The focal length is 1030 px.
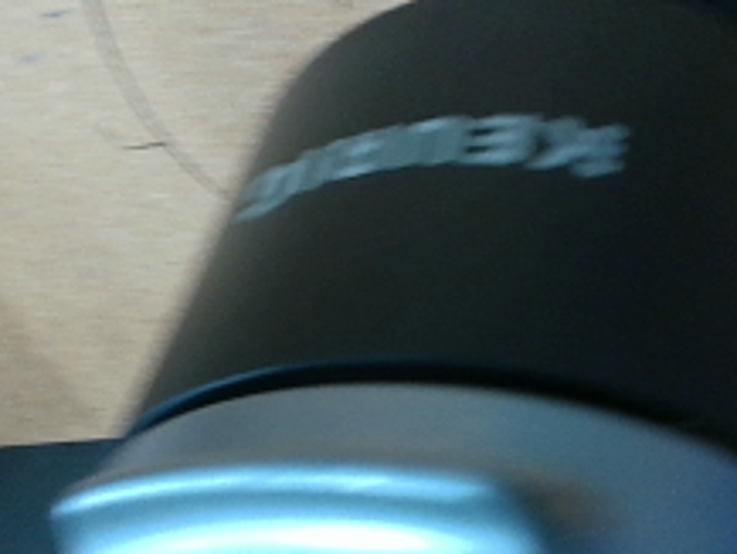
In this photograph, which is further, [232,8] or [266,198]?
[232,8]

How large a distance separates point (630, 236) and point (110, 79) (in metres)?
0.381

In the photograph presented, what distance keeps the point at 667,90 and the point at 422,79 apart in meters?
0.036

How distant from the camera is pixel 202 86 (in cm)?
46.4

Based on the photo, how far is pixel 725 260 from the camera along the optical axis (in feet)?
0.441

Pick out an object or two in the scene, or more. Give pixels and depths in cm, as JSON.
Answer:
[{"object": "lid", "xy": [490, 212], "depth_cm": 13.4}]

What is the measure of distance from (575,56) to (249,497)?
0.277 feet

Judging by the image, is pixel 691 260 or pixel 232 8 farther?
pixel 232 8

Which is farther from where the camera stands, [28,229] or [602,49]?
[28,229]

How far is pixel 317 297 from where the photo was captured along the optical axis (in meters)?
0.133

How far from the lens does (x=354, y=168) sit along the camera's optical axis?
14.9 cm

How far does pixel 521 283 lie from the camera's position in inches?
4.94

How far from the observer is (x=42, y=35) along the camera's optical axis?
1.517ft

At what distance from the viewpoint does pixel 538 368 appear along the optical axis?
11.7 cm

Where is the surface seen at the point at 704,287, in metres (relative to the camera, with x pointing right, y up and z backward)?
(0.042, -0.001, -0.130)

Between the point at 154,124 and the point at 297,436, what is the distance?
39.3 centimetres

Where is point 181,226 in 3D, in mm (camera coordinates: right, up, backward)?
(-95, 26, -537)

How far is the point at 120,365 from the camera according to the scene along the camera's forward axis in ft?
2.125
